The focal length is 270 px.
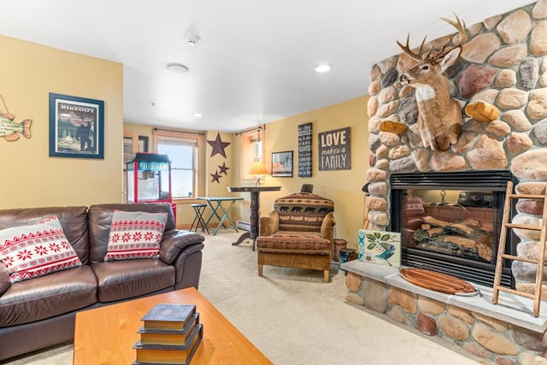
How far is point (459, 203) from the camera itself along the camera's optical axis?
2268 millimetres

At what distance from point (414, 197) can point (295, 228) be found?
5.14 feet

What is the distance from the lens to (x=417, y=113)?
232 centimetres

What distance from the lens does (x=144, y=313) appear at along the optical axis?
1444 millimetres

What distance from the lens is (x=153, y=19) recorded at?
2010mm

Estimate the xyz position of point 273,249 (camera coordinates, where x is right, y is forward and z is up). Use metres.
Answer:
(0.00, 3.11, -0.76)

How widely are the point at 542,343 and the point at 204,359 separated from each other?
6.01ft

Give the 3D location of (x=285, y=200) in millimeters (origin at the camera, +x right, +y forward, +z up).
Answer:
(162, 3812, -252)

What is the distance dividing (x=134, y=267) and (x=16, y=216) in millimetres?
985

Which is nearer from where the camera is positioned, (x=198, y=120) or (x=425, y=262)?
(x=425, y=262)

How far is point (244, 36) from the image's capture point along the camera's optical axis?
225 centimetres

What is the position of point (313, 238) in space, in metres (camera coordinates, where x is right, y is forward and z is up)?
(0.45, 3.05, -0.63)

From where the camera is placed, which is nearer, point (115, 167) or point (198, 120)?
point (115, 167)

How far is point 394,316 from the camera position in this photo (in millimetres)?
2176

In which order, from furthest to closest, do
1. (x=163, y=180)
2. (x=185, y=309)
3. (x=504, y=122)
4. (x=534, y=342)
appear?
(x=163, y=180) > (x=504, y=122) > (x=534, y=342) > (x=185, y=309)

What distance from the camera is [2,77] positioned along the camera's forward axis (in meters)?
2.30

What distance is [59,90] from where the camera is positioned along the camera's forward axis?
2.53 meters

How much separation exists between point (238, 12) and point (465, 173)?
2.06 metres

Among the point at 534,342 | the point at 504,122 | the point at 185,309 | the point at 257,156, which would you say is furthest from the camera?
the point at 257,156

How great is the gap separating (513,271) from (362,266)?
104 centimetres

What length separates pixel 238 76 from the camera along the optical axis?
310 cm

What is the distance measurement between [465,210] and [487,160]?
50 centimetres

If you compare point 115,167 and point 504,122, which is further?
point 115,167
